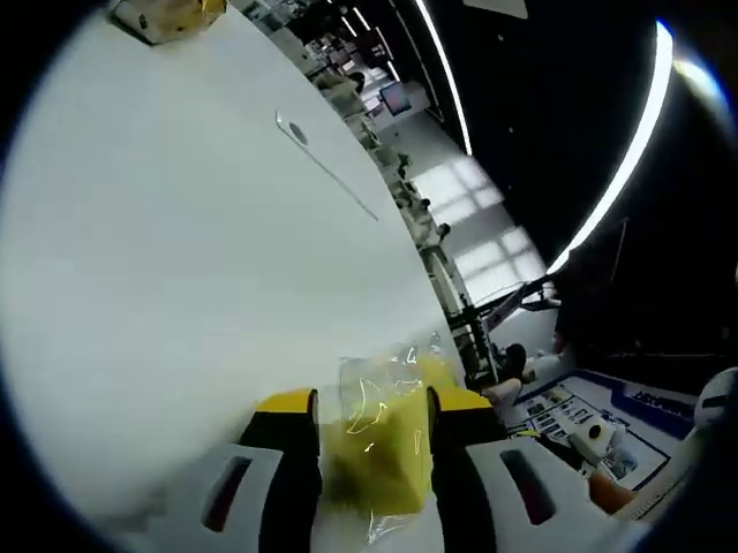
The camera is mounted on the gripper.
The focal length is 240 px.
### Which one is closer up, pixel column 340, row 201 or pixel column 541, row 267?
pixel column 340, row 201

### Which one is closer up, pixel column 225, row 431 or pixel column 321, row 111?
pixel column 225, row 431

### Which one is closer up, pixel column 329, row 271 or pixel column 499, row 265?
pixel column 329, row 271

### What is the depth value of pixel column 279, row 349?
0.126 metres

